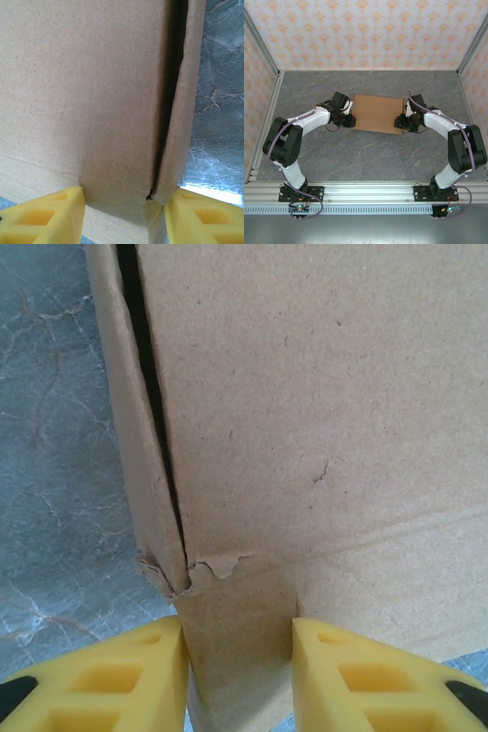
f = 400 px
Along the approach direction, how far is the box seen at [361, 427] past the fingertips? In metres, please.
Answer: 0.014 metres
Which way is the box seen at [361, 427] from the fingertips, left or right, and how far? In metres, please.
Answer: 0.026 metres right
